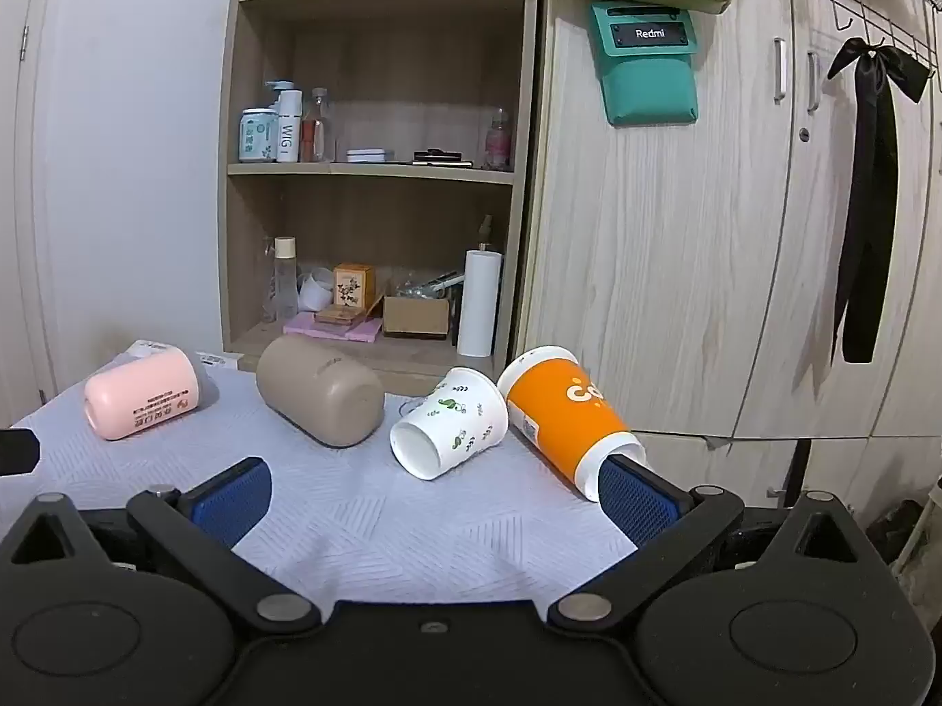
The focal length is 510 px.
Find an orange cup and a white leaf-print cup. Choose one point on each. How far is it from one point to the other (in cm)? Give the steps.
Orange cup: pixel (566, 419), depth ≈ 39.6 cm
White leaf-print cup: pixel (450, 422), depth ≈ 38.5 cm
Difference in the image plane ≈ 9.3 cm
Depth difference = 39.6 - 38.5 = 1.1 cm
Total distance = √(difference in the image plane² + depth difference²) = √(9.3² + 1.1²) = 9.4 cm
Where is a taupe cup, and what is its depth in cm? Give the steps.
Position in the image: (320, 391)
Edge pixels: (299, 429), (341, 352)
Apparent size = √((341 - 299)² + (429 - 352)²) = 88 px
Actual size ≈ 7.6 cm
Distance from the camera = focal length · actual size / apparent size = 510 · 7.6 / 88 = 44.0 cm
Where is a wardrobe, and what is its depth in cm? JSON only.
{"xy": [745, 249], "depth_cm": 63.9}
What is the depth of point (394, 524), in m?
0.338
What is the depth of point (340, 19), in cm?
80.4
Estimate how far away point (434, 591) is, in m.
0.281
